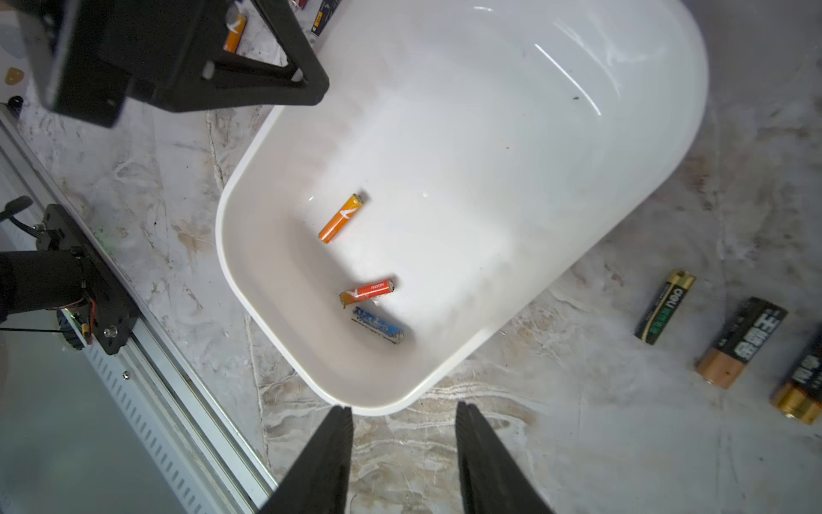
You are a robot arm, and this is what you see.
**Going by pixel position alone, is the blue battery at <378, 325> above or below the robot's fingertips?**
The blue battery at <378, 325> appears above the robot's fingertips in the picture.

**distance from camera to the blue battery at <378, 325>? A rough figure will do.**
It's roughly 0.22 meters from the lens.

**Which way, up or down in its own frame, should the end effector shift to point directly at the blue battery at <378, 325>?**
Move down.

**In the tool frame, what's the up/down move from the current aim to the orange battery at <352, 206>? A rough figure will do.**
It's 0.02 meters up.

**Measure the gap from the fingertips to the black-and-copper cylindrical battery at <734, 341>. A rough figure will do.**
My estimate: 0.19 meters.

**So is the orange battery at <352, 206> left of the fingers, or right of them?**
Easy: left.

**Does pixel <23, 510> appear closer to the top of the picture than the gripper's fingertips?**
No.

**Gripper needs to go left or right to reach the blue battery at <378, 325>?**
Should be left.

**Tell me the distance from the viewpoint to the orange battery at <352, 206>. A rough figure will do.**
It's about 0.22 meters away.

